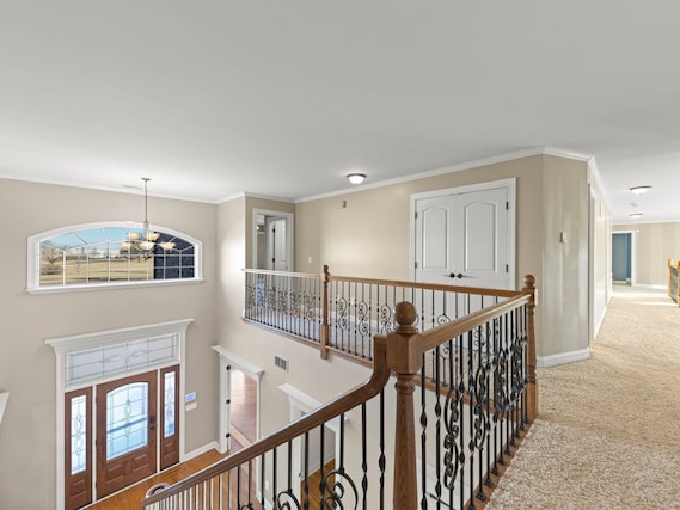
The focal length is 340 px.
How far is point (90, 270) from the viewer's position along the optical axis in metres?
5.78

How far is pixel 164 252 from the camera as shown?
21.4ft

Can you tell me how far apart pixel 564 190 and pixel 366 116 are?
248cm

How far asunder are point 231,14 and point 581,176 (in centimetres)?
394

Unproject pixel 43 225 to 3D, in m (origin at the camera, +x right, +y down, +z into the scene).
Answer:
(-4.47, -0.45, 5.24)

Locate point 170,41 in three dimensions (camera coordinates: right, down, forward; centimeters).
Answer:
(-90, -114, 183)

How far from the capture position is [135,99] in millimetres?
2531

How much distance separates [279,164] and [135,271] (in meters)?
3.76

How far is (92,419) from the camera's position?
5763 mm

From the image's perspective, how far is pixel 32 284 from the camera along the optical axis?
522 cm

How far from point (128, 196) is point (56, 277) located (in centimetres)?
168

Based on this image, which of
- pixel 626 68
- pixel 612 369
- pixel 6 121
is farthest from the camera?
pixel 612 369

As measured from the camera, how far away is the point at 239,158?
409 cm

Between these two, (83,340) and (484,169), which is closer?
(484,169)

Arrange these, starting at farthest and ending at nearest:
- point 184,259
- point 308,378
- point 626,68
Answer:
point 184,259 → point 308,378 → point 626,68

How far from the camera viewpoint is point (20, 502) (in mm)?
5029

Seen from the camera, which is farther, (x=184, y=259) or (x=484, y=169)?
(x=184, y=259)

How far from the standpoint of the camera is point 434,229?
4591 mm

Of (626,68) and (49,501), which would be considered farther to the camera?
(49,501)

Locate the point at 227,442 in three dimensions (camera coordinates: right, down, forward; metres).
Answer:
(-2.28, 3.83, 6.98)

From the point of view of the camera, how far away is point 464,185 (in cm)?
426

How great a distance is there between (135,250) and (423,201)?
16.8ft

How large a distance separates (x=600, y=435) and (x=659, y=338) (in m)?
3.84
